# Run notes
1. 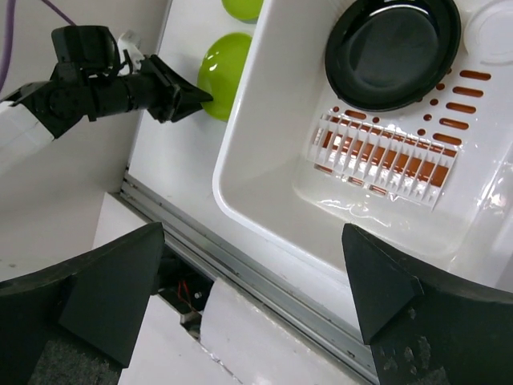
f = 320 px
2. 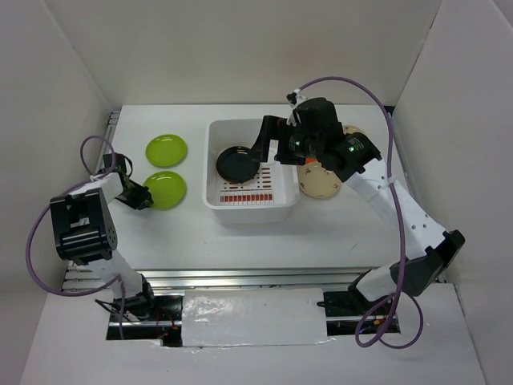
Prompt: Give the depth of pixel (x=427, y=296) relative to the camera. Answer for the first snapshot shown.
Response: 72 mm

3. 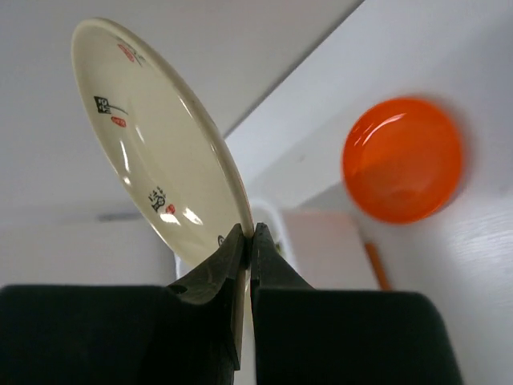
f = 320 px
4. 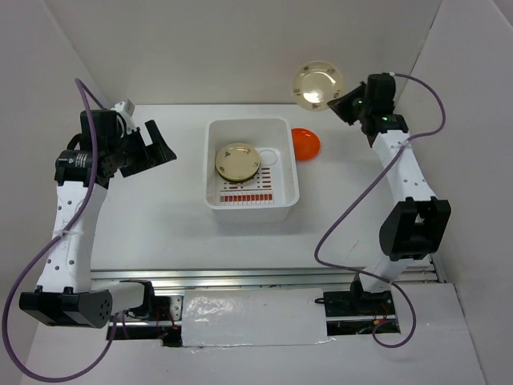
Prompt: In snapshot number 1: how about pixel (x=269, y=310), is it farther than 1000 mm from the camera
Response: nope

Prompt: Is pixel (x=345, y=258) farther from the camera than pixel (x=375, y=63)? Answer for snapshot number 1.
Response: nope

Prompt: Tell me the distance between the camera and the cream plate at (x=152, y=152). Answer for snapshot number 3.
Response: 206 mm

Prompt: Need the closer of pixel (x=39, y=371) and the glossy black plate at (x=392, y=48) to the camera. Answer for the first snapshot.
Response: pixel (x=39, y=371)

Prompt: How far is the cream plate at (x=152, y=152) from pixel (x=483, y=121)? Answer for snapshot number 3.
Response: 319 mm

